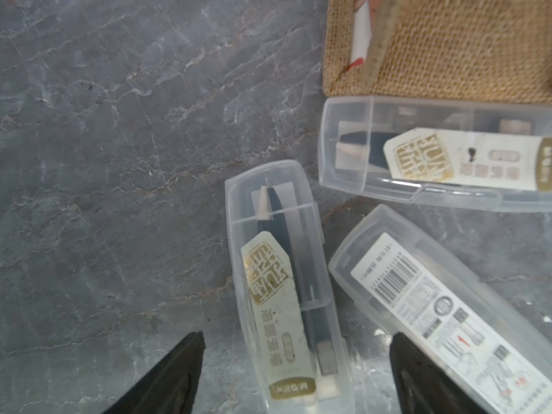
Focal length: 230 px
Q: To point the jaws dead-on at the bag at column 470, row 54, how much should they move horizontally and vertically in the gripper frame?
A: Right: 74 mm, up: 99 mm.
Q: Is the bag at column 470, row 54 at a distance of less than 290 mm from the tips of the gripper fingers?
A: Yes.
